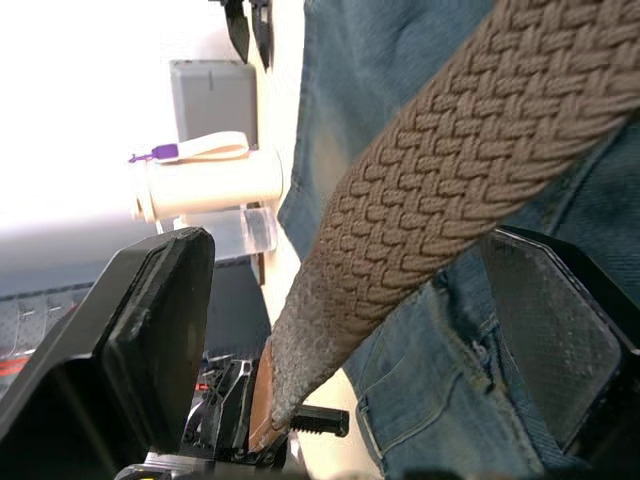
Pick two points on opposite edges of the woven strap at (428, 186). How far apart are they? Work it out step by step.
Actual span ≈ 2.5 cm
Opposite edges: (381, 134), (475, 238)
Span in pixels = √((475 − 381)² + (238 − 134)²) = 140 px
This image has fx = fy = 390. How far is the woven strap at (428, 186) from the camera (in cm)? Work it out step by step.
Distance = focal length × actual span / span in pixels = 390 × 2.5 / 140 = 7.0 cm
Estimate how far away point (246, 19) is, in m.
0.468
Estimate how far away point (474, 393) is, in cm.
16.8
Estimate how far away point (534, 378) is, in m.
0.074
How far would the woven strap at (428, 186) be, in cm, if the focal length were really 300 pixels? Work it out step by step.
Distance = focal length × actual span / span in pixels = 300 × 2.5 / 140 = 5.4 cm
